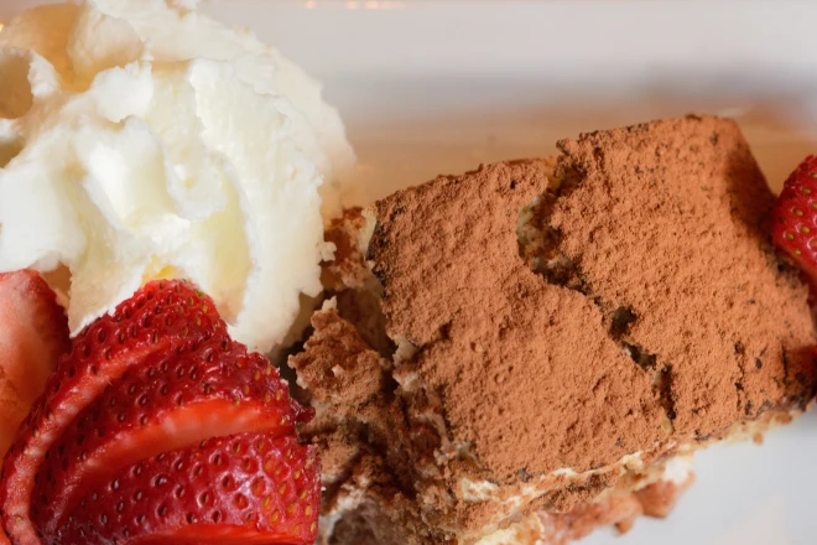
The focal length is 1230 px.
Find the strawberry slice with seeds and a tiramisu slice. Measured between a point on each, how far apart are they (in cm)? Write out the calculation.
Strawberry slice with seeds: at (89, 378), depth ≈ 17.3 cm
Tiramisu slice: at (547, 354), depth ≈ 18.2 cm
Gap across the image ≈ 6.5 cm
Depth gap = 18.2 - 17.3 = 0.9 cm
Straight-line distance = √(gap across the image² + depth gap²) = √(6.5² + 0.9²) = 6.6 cm
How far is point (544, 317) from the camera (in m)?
0.183
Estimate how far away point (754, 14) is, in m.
0.224
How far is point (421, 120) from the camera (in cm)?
22.7
